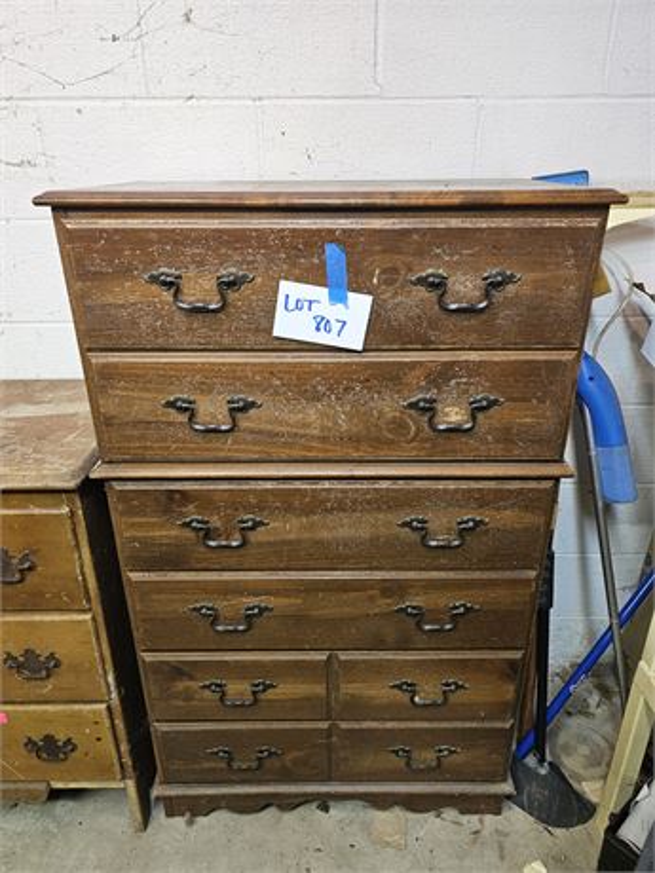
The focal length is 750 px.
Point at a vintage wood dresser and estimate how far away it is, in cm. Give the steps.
Location: (333, 473)
Edge pixels: (327, 188), (333, 798)
Span in pixels = sqrt((333 - 327)^2 + (798 - 188)^2) = 610 px
True span ≈ 102.1 cm
Depth = focal length * true span / span in pixels = 750 * 102.1 / 610 = 125.5 cm
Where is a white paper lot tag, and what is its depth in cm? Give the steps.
Location: (321, 315)
Edge pixels: (276, 306), (367, 327)
Span in pixels = sqrt((367 - 276)^2 + (327 - 306)^2) = 93 px
True span ≈ 14.4 cm
Depth = focal length * true span / span in pixels = 750 * 14.4 / 93 = 116.1 cm
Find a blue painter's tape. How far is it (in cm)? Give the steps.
Location: (336, 274)
Edge pixels: (333, 243), (338, 302)
Span in pixels = sqrt((338 - 333)^2 + (302 - 243)^2) = 59 px
True span ≈ 8.9 cm
Depth = focal length * true span / span in pixels = 750 * 8.9 / 59 = 113.1 cm
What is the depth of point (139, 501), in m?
1.296
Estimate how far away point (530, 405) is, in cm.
121.6
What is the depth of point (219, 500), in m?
1.298
